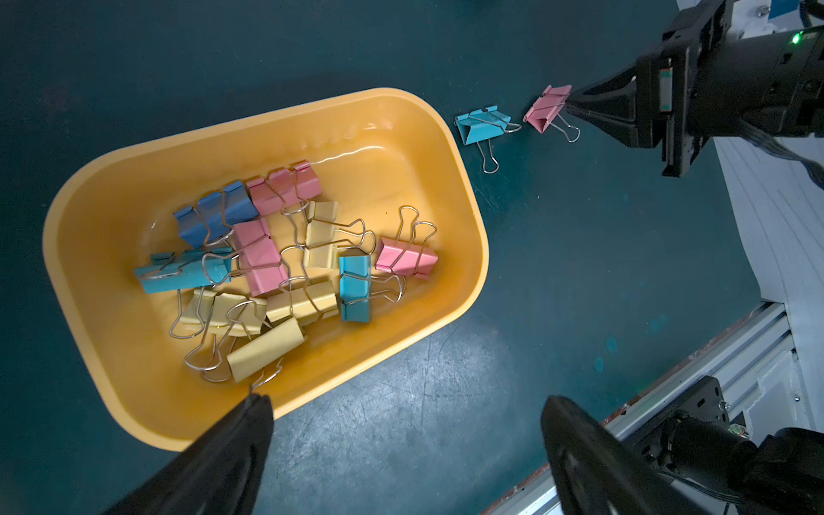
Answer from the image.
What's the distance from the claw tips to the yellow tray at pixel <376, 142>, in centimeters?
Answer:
21.3
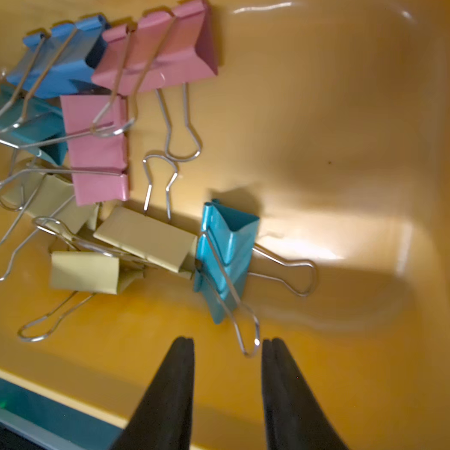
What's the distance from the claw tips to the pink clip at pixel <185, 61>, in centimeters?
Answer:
10.1
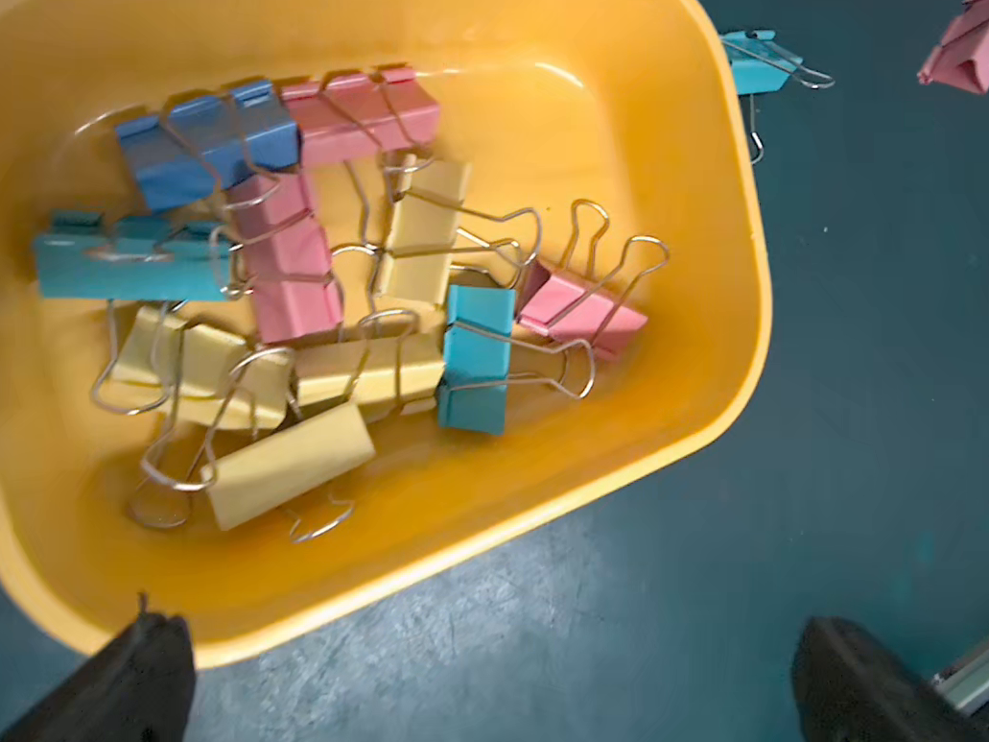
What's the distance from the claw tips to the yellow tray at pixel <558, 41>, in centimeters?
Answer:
22.0
